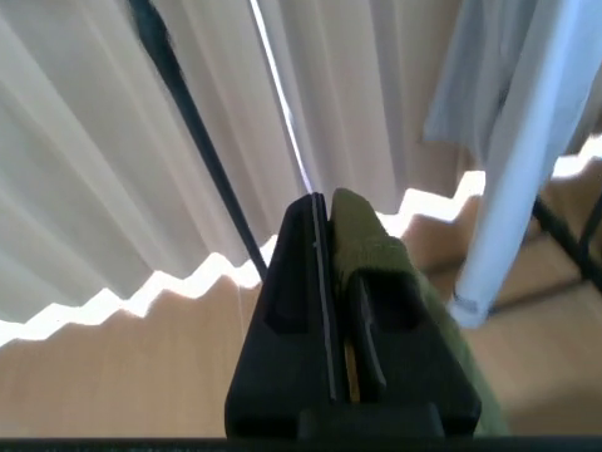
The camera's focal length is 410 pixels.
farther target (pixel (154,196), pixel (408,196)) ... pixel (408,196)
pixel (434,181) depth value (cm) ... 110
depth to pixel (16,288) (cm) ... 110
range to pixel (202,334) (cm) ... 113
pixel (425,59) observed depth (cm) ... 85
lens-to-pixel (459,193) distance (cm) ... 115
